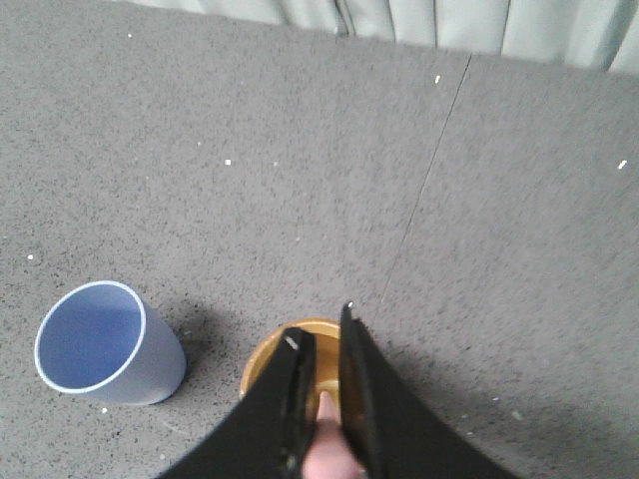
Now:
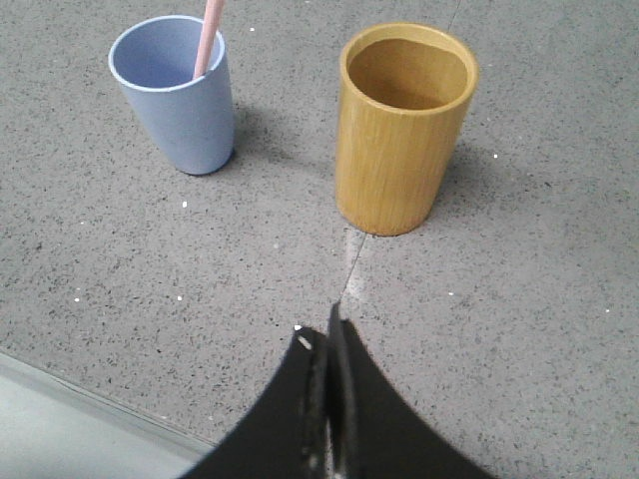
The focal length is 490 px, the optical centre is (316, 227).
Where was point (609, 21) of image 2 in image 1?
[605, 173]
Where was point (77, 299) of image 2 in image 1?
out of view
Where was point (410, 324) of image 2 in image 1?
out of view
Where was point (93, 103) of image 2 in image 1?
hidden
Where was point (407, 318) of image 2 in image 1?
out of view
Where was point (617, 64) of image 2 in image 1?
[610, 236]
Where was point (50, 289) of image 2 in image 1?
out of view
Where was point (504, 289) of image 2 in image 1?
out of view
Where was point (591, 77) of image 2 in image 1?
[577, 257]
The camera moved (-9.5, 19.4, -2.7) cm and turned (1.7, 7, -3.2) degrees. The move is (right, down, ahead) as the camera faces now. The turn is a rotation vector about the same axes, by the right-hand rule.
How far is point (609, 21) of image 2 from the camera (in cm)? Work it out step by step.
Match in image 1: (605, 173)
Lens distortion: small
With the camera's turn undone = (605, 173) rotated by (-1.7, -7, 3.2) degrees = (531, 204)
Parallax in y = 204 - 21 = 183 px
Pixels from centre = 204 - 227 = -23 px
Depth = (focal length * move down - pixels from centre * move ahead) / parallax = (490 * 19.4 - (-23) * (-2.7)) / 183 = (9506 - 62.1) / 183 = 9443.9 / 183 = 51.6 cm
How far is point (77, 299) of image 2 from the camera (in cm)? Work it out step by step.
Match in image 1: out of view, so can't triangulate
Depth ≈ 35.9 cm
